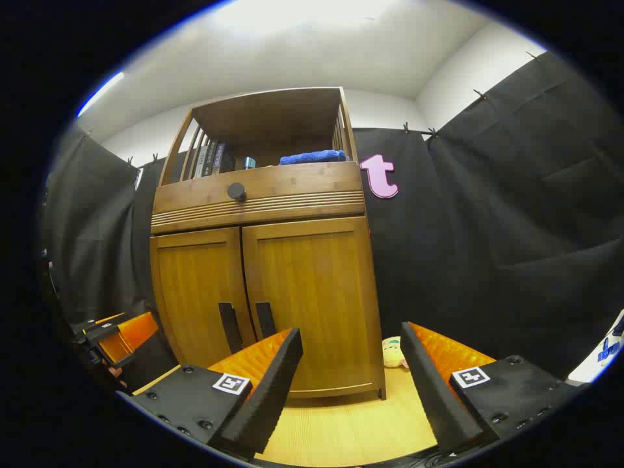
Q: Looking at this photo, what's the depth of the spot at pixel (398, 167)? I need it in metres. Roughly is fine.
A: 1.07
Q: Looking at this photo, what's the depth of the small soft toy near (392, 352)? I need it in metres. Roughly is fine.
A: 0.64
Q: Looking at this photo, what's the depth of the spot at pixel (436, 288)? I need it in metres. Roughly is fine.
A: 0.93
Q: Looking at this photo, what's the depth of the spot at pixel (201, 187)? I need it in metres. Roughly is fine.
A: 0.46
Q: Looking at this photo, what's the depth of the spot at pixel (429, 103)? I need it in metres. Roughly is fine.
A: 1.25
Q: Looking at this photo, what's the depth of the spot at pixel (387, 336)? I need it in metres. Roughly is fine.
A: 0.93
